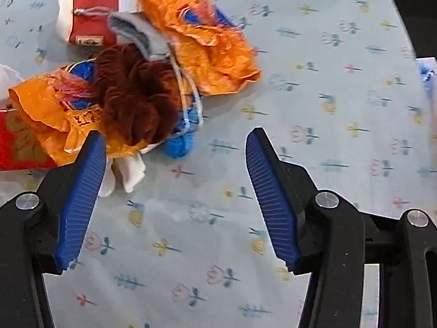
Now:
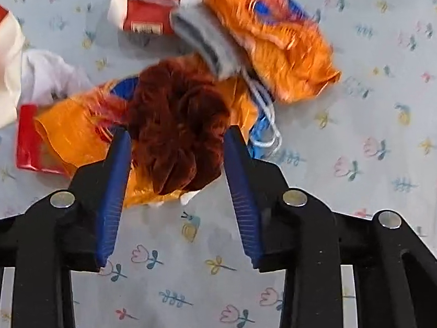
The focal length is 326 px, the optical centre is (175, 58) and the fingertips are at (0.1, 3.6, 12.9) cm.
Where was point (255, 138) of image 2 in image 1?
[185, 128]
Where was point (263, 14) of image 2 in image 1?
[191, 21]
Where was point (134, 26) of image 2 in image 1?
[78, 39]
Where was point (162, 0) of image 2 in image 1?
[102, 13]
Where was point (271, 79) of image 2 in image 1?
[194, 74]
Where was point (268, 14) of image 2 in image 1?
[196, 22]
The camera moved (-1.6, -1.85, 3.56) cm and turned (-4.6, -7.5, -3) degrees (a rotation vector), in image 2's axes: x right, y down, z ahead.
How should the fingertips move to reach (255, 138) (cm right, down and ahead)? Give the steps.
In image 1: (185, 128)
Lens distortion: small
Corrected for the turn = (185, 128) rotated by (4.6, 7.5, 3) degrees = (225, 103)
Disparity in y = 103 − 138 = -35 px
Pixels from centre = 103 − 58 = 45 px
Depth = (focal length × move down − pixels from centre × move ahead) / disparity = (326 × (-1.85) − 45 × 3.56) / (-35) = (-603.1 − 160.2) / (-35) = -763.3 / (-35) = 21.8 cm
Right of the camera ≈ 5.6 cm
Down from the camera ≈ 5.6 cm
Offset = (right, down, depth) − fingertips = (5.6, 5.6, 21.8) − (0.1, 3.6, 12.9) = (5.5, 2.0, 8.9) cm
Between the fingers? no
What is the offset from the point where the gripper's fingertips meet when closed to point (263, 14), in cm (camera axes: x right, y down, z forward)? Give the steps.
In image 1: (191, 21)
Lens distortion: too large to triangulate
Depth ≈ 26.2 cm
Right of the camera ≈ 7.2 cm
Down from the camera ≈ -3.7 cm
Offset = (right, down, depth) − fingertips = (7.2, -3.7, 26.2) − (0.1, 3.6, 12.9) = (7.1, -7.3, 13.3) cm
Between the fingers? no
